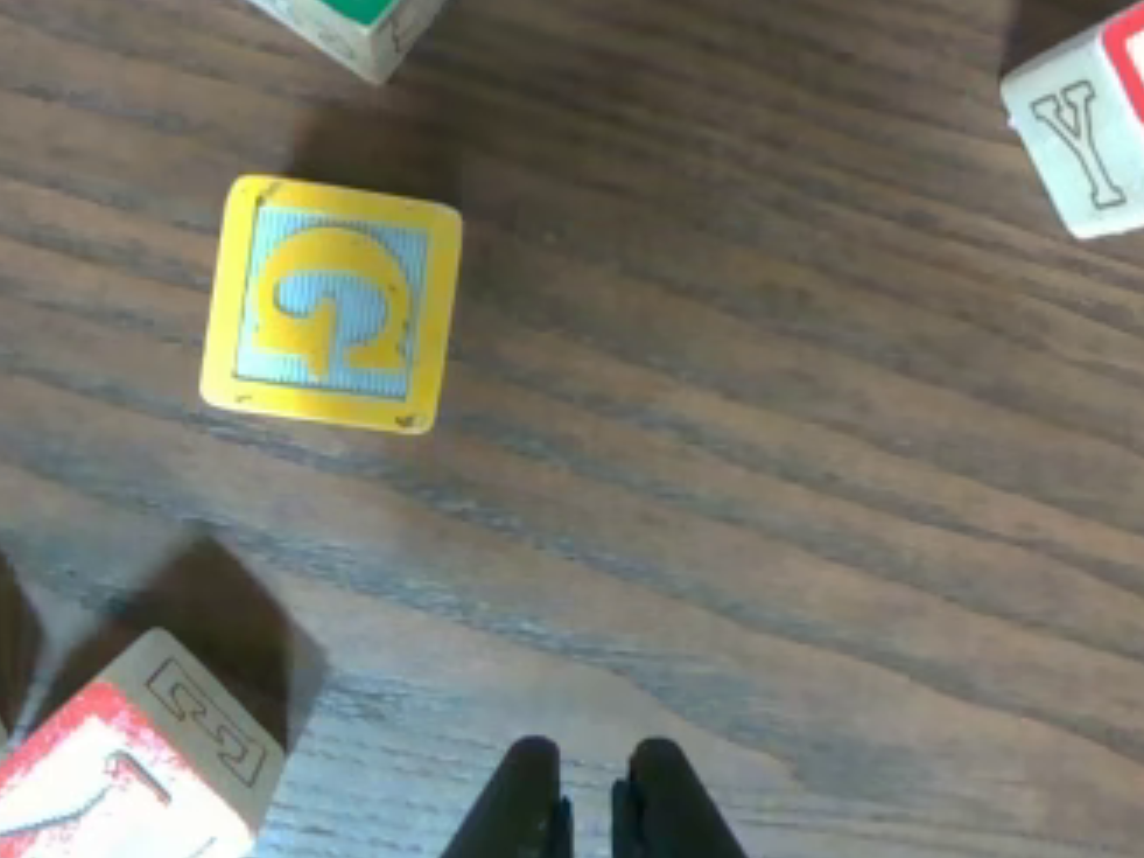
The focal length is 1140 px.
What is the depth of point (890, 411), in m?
0.186
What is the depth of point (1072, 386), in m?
0.190
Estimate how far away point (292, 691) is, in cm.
17.6
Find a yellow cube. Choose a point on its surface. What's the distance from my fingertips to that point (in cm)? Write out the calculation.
Where the fingertips would meet: pixel (571, 805), depth ≈ 9.5 cm
Yellow cube: pixel (337, 257), depth ≈ 14.5 cm
Forward = object depth - fingertip depth = 14.5 - 9.5 = 5.0 cm
Right of the fingertips ≈ -3.0 cm
Down from the fingertips ≈ -5.2 cm
Total distance = sqrt(forward^2 + right^2 + down^2) = sqrt(5.0^2 + (-3.0)^2 + (-5.2)^2) = 7.8 cm
